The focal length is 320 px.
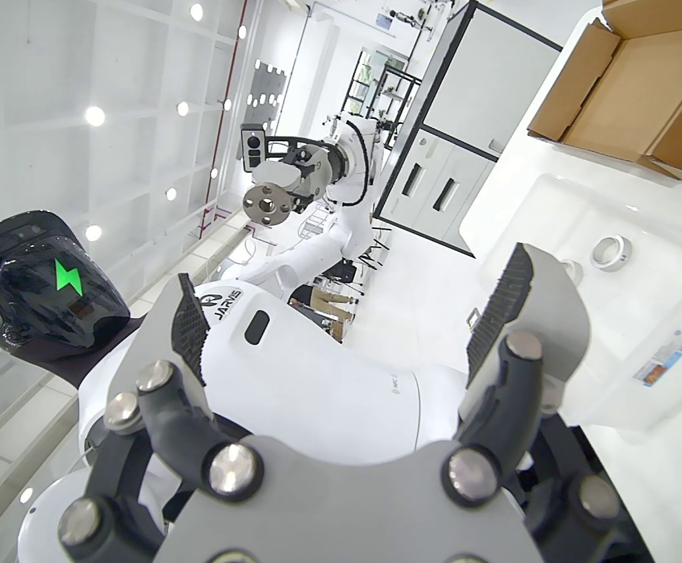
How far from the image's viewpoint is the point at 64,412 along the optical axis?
4025 mm

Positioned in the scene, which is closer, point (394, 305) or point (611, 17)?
point (611, 17)

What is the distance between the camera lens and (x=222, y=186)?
21.356ft

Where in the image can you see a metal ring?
(608, 251)

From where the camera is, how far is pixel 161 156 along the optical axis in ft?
16.096

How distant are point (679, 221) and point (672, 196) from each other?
3.7 cm

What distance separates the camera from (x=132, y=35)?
138.84 inches

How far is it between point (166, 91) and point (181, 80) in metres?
0.367

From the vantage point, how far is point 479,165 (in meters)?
1.030

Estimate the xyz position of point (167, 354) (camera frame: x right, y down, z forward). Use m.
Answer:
(-0.051, 0.021, 0.095)

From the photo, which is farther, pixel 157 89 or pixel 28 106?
pixel 157 89

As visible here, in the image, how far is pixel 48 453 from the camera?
3.902 metres

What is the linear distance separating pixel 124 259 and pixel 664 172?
6084mm

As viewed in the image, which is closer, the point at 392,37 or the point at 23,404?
the point at 23,404

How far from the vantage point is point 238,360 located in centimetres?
40.2

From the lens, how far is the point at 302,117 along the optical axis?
610.8cm

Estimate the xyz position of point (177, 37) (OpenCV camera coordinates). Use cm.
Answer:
(-231.9, -338.1, 415.1)

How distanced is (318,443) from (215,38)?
20.636ft
